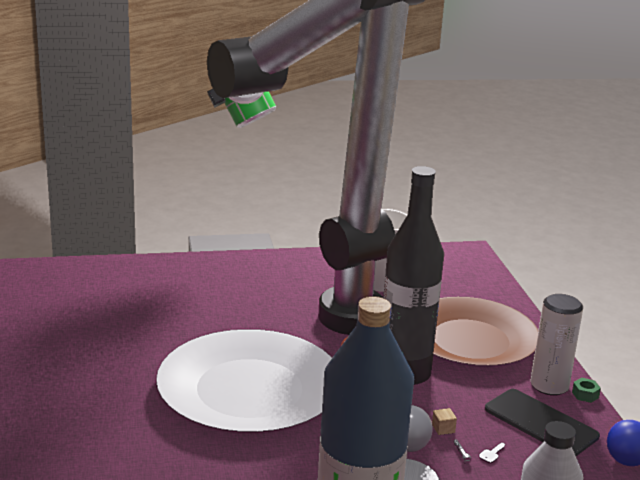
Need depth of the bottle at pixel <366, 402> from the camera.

Somewhere near 0.97 m.

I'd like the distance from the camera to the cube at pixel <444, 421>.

Looks like 1.31 m.

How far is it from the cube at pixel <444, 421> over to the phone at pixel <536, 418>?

Best guess: 0.13 m.

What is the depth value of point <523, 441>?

It's 1.31 m away.

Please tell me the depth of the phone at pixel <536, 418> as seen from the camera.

Close to 1.35 m.

